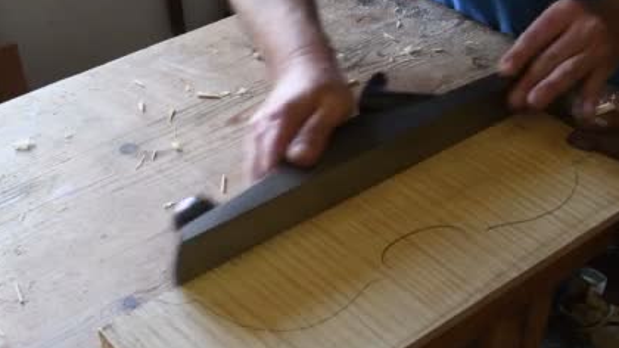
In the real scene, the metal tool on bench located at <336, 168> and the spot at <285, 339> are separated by 0.22 m, point to point.
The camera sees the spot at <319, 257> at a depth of 1.33 m.
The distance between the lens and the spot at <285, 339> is 1.24 m.
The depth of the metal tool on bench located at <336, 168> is 1.37 m.
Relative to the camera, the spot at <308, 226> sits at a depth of 1.37 m.
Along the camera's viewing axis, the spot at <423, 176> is 1.43 m out.
